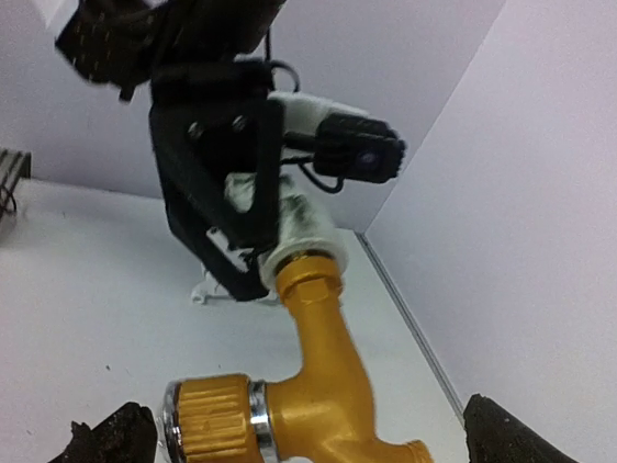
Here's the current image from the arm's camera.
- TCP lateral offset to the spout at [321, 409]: 2 mm to the right.
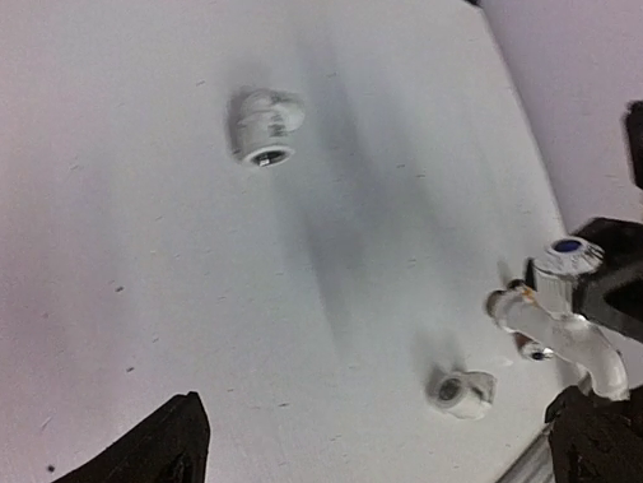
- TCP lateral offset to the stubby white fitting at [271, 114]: 82 mm to the left.
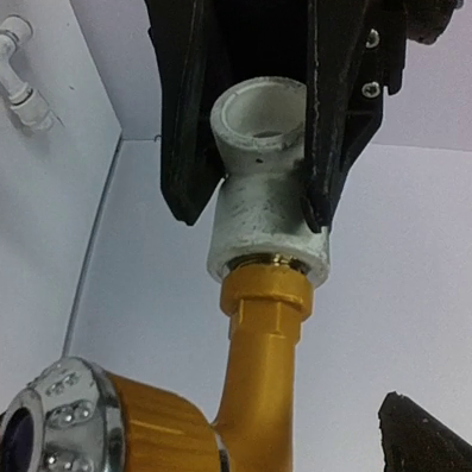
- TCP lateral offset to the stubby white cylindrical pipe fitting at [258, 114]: 12 mm to the right.
